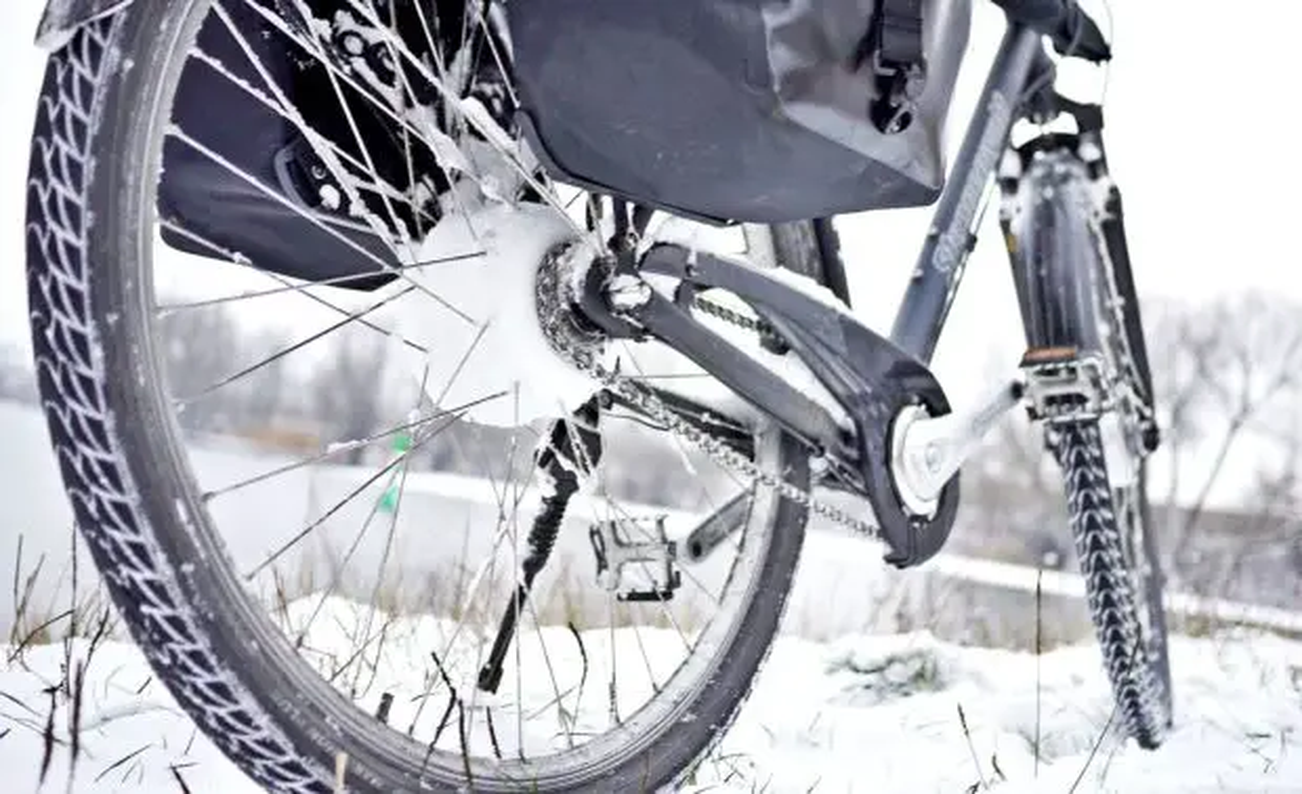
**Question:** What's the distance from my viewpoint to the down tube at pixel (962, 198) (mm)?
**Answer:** 1838 millimeters

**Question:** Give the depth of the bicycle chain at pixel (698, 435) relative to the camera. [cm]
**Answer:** 151.2 centimeters

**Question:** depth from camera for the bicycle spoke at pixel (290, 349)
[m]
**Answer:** 1.373 meters

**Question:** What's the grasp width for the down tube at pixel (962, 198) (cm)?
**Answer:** 3.9 centimeters

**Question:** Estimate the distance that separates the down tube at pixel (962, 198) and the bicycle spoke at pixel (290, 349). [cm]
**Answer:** 81.2 centimeters

